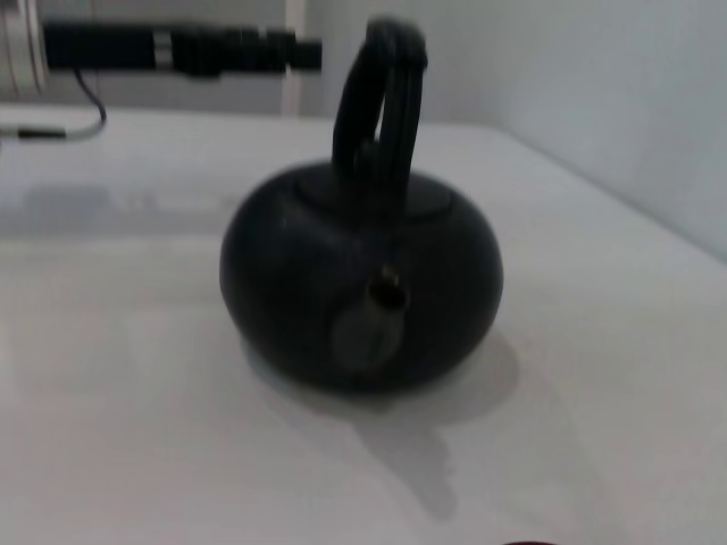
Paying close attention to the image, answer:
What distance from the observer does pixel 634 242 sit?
0.532m

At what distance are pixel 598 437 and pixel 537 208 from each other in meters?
0.296

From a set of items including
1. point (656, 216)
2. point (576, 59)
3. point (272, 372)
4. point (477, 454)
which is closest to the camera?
point (477, 454)

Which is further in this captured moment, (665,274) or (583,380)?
(665,274)

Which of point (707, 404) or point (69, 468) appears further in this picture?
point (707, 404)

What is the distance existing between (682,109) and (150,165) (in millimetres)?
425

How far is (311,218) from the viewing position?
11.22 inches

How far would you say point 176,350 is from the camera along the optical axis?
33.6 cm

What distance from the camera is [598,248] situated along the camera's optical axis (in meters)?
0.513

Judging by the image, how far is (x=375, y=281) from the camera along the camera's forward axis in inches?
8.96

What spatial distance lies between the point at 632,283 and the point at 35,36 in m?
0.387

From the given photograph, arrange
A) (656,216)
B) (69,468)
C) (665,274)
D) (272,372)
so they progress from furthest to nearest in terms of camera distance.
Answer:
(656,216) → (665,274) → (272,372) → (69,468)

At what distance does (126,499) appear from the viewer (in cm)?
25.0

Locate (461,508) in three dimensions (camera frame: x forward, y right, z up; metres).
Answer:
(0.265, 0.035, -0.090)

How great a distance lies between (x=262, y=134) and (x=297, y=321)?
428 mm

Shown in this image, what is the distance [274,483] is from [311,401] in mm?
53

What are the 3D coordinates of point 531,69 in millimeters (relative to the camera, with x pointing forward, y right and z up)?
(727, 168, 215)

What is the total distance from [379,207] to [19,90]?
0.723 feet

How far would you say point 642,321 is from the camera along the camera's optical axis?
41.7cm

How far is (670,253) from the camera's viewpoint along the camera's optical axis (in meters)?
0.519

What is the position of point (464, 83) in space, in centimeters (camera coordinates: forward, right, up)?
(86.0, 11.6, 23.8)

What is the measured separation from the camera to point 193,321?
1.180 feet
